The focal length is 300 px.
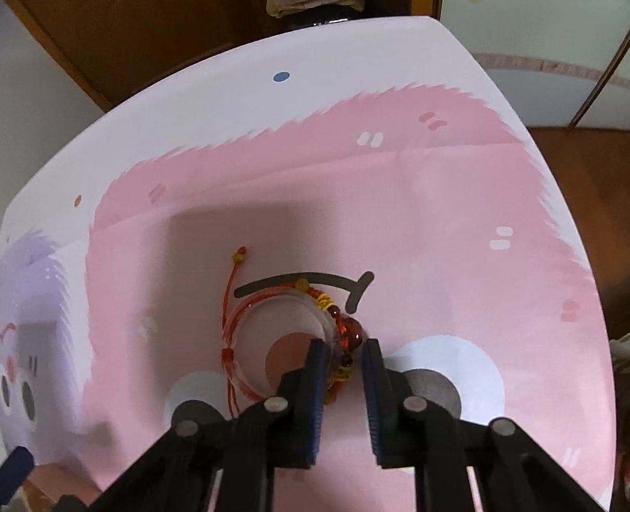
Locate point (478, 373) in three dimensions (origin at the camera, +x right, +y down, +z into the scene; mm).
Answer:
(75, 55, 114)

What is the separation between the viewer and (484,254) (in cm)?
13.0

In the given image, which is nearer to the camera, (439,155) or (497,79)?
(439,155)

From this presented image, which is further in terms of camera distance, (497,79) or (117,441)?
(497,79)

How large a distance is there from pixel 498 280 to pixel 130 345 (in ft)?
0.701

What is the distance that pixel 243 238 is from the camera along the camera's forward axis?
6.18 inches

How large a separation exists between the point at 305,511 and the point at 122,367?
0.138m

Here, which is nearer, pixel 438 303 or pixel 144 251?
pixel 438 303

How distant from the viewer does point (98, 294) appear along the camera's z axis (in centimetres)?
16.9

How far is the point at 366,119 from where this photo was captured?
16.8 cm

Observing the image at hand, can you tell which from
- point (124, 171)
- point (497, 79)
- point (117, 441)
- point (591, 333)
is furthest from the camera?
point (497, 79)

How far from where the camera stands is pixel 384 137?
16.2 cm

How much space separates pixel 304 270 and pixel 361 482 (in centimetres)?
11.0

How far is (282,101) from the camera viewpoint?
0.612 ft

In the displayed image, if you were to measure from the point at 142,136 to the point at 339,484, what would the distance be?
0.936 ft

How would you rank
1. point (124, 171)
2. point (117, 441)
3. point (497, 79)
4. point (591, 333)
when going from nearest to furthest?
point (591, 333) < point (117, 441) < point (124, 171) < point (497, 79)

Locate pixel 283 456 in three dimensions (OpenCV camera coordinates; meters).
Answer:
(-0.009, 0.051, 0.063)

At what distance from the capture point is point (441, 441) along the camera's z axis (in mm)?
57

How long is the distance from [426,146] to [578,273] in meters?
0.118

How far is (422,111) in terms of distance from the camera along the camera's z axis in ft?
0.538

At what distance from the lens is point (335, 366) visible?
0.123 metres

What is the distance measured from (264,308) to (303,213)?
0.174 ft

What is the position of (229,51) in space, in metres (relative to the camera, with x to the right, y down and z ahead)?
(-0.087, -0.198, 0.225)
